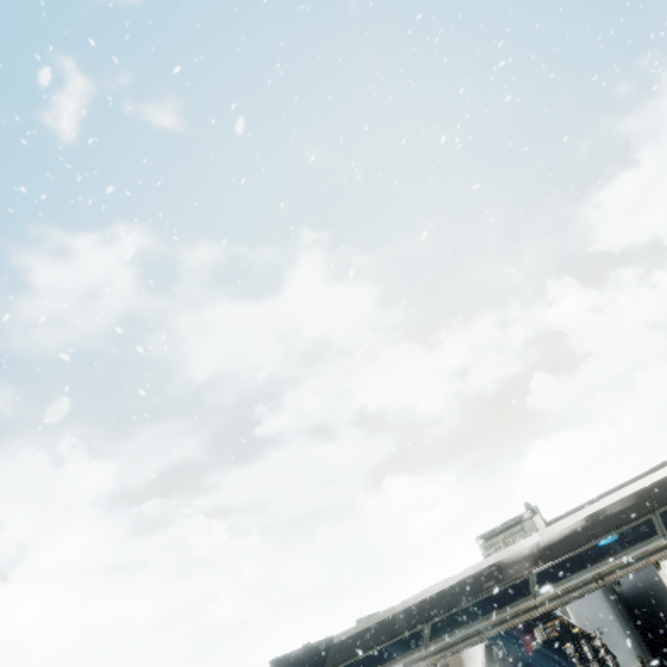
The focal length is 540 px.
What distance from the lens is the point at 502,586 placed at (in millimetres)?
14767

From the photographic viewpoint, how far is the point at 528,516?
19.0 meters

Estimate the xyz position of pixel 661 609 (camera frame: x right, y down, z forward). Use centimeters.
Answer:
(734, 615, 1152)

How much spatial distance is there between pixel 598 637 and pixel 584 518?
424cm

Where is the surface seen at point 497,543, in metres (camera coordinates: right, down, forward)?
(6.13, 7.66, 19.53)

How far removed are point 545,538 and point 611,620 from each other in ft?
13.4

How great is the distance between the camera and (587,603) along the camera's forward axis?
12.0m

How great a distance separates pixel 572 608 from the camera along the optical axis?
470 inches

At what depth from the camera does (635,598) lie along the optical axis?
11.9 metres

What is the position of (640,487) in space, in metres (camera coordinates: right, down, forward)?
(8.83, 4.39, 14.73)

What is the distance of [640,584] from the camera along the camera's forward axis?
1186 cm

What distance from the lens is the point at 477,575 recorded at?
1681 cm

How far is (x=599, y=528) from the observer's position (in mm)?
14535

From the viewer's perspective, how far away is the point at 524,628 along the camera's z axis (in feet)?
73.0
